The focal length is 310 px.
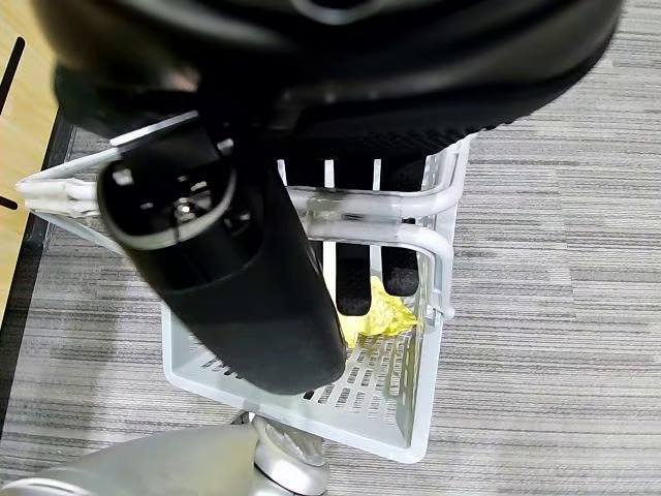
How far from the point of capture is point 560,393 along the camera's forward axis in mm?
566

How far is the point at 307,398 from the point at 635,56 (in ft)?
3.58

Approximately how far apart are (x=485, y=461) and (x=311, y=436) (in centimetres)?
42.2

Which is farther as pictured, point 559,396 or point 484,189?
point 484,189

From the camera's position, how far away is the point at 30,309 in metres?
0.65

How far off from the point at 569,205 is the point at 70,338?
3.501ft

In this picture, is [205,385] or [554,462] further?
[554,462]

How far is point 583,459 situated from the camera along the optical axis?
537 mm

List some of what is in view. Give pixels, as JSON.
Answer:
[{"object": "pale grey plastic mesh basket", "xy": [413, 362]}, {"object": "yellow vegetable", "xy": [377, 311]}]

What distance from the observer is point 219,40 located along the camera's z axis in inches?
1.73

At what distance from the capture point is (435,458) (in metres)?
0.55

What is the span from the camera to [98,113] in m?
0.05

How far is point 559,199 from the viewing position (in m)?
0.66

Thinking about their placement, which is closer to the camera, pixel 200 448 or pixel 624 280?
pixel 200 448

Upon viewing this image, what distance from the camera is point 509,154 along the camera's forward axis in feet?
2.28

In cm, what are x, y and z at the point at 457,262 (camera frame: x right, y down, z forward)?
(26.0, 1.2, 63.7)

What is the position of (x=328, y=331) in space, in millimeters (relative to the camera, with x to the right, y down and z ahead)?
(0, 21, 87)

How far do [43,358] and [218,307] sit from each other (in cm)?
80.9
